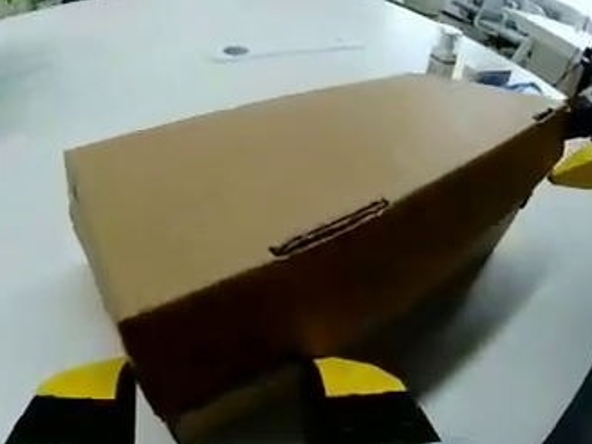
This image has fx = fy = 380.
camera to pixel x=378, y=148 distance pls Approx. 14.4 cm.
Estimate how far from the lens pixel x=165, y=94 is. Approx. 41.8 cm.
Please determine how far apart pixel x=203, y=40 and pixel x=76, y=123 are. Approx. 29.9 cm.
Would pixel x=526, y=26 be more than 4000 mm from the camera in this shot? No.
